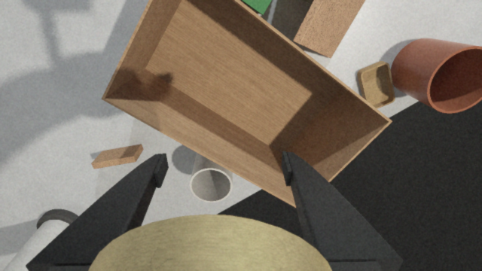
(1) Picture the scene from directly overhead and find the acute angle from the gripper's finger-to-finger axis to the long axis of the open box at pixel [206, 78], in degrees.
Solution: 36°
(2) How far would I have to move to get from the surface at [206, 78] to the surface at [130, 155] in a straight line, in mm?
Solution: 187mm
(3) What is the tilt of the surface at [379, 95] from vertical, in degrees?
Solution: 90°
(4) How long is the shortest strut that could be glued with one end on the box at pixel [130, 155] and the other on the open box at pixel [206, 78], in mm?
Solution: 129mm
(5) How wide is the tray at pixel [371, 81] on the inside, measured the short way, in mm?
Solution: 41mm
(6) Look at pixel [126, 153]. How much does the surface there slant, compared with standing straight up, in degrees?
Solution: 0°
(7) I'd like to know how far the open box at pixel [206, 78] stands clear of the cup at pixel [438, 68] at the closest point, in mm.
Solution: 78mm
